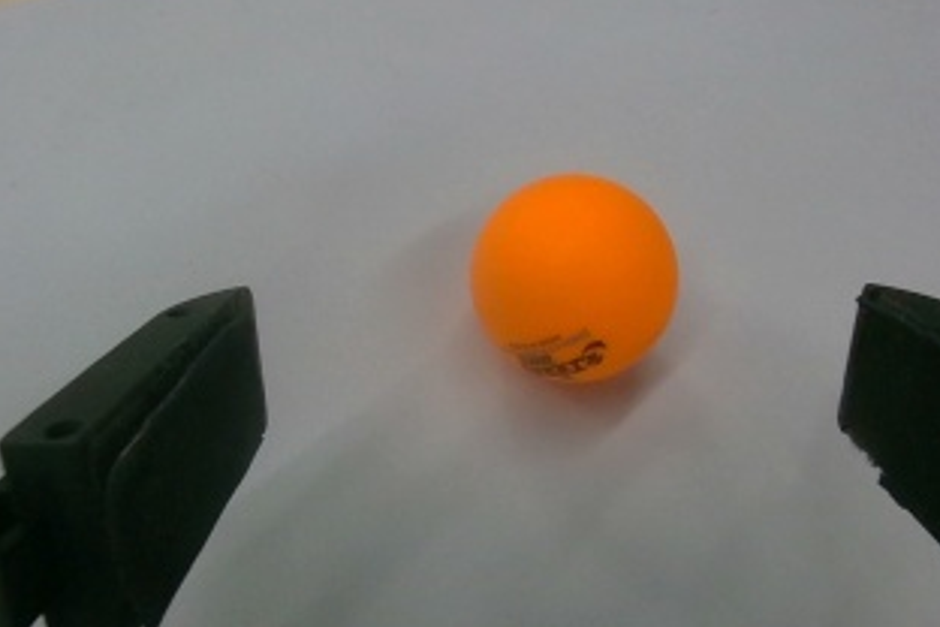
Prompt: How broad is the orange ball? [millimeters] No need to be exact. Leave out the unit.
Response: 36

